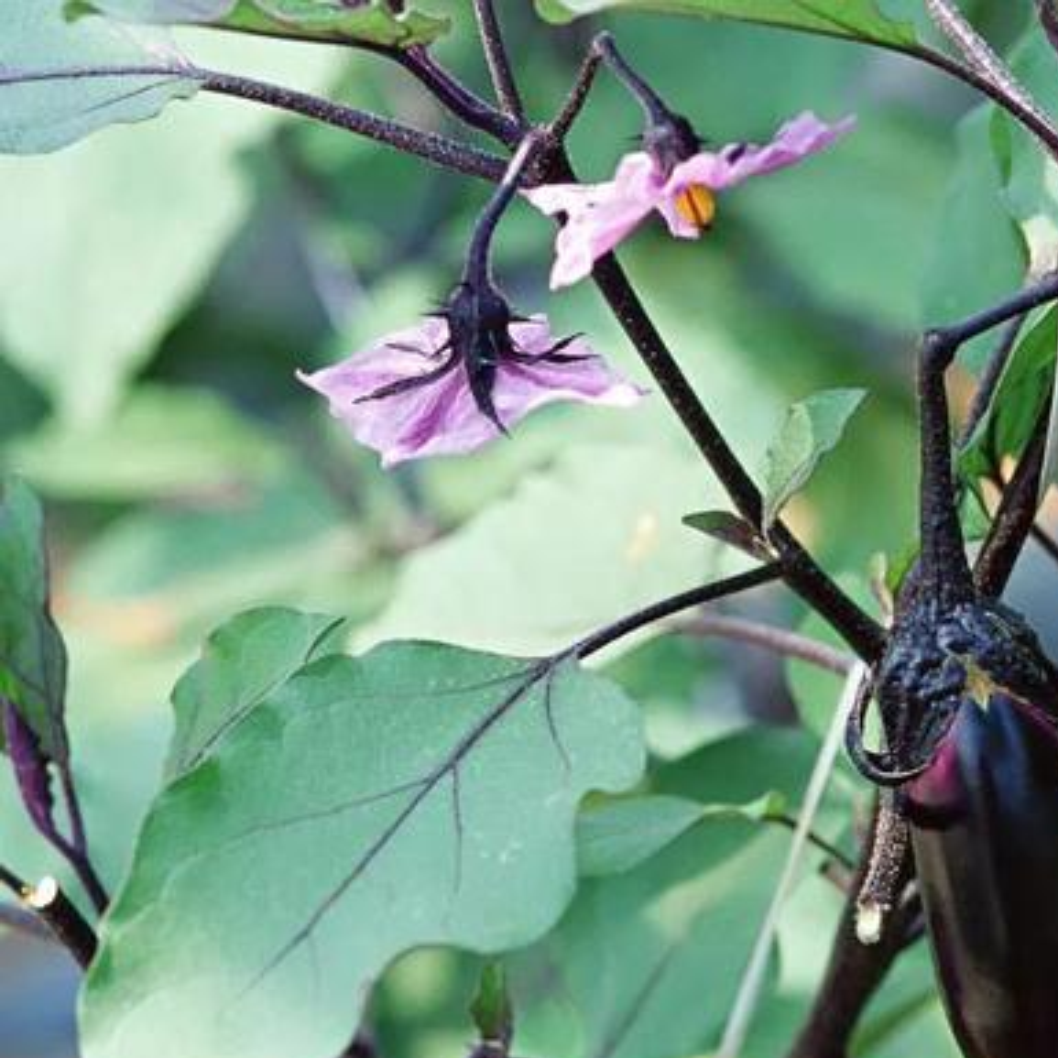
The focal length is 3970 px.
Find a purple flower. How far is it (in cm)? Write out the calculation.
Pixel: (463, 380)
Endpoints: (306, 383), (603, 358)
Size in pixels = √((603 - 306)² + (383 - 358)²) = 298 px
Actual size ≈ 4.5 cm
Depth = focal length × actual size / size in pixels = 3970 × 4.5 / 298 = 59.9 cm
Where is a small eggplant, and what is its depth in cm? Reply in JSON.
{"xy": [1015, 908], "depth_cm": 58.4}
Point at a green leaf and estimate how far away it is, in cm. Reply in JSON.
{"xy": [339, 864], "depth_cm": 57.7}
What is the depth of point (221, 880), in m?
0.575
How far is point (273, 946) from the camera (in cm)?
56.7
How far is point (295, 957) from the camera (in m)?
0.566
